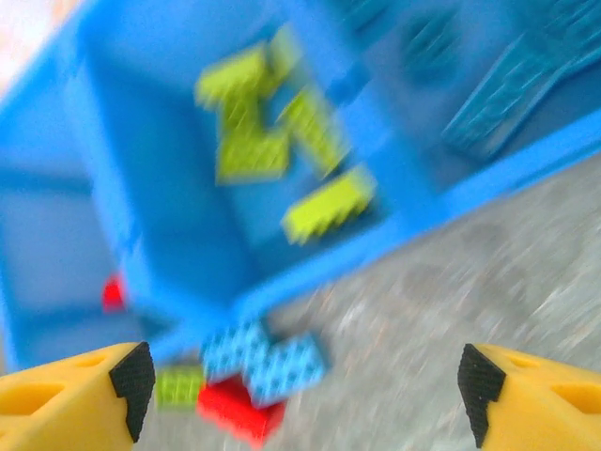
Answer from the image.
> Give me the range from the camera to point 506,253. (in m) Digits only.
0.230
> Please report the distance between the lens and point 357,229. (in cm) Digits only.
26.6
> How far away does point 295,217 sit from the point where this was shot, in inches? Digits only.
10.1
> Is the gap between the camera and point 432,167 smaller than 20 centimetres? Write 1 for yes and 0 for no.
0
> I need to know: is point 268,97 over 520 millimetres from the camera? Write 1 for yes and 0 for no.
0
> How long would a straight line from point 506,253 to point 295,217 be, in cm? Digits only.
13.8
